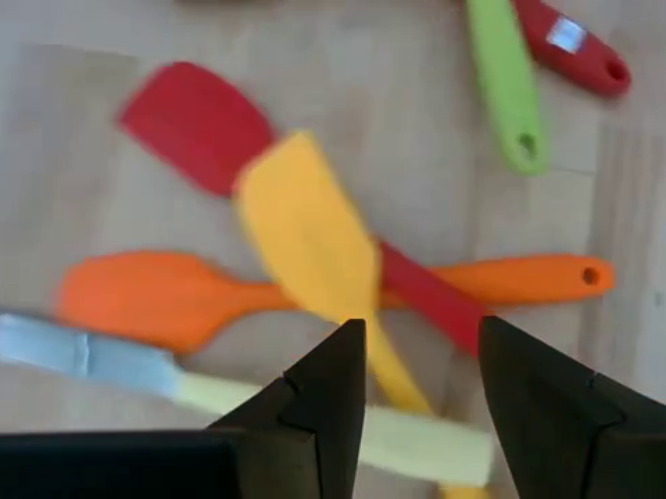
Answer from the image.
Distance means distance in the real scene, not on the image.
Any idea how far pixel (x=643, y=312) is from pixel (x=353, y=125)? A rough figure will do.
About 0.13 metres

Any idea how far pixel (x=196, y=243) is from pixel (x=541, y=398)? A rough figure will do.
About 0.13 metres

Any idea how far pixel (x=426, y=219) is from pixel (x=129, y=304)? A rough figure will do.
About 0.11 metres

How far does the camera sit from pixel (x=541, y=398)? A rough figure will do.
About 0.07 metres

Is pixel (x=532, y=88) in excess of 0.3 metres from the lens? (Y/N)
N

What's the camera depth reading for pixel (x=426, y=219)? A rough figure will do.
About 0.16 metres

